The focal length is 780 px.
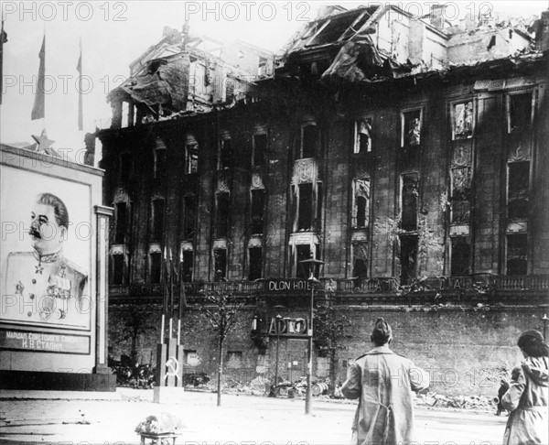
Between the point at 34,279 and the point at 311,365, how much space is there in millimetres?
3925

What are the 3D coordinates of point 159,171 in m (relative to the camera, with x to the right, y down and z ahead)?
(-1.71, -0.76, 11.66)

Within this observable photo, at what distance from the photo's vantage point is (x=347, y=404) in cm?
1092

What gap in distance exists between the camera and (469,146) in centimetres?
1009

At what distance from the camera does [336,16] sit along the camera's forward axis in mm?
9844

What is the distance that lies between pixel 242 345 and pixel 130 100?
158 inches

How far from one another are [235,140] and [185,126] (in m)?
0.77

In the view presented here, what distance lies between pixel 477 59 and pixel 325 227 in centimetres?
308

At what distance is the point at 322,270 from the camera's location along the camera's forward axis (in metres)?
11.2

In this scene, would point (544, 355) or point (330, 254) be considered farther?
point (330, 254)

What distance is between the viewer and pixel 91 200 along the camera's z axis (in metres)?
11.3

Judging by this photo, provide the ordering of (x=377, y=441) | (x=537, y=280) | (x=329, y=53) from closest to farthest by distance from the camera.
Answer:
(x=377, y=441), (x=537, y=280), (x=329, y=53)

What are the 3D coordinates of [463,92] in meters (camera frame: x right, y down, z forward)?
(2.51, -1.73, 10.39)

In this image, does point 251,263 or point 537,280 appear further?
point 251,263

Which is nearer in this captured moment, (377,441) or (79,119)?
(377,441)

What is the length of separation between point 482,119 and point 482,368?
314 cm

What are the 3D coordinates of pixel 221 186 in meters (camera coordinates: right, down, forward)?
(-0.77, -0.53, 11.48)

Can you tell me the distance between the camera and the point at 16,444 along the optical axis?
8664 mm

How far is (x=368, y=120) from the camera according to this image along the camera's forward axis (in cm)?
1116

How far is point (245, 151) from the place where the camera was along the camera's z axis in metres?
11.5

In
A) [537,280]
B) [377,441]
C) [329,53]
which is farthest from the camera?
[329,53]

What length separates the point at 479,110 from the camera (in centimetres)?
1005

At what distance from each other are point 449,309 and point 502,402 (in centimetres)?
433
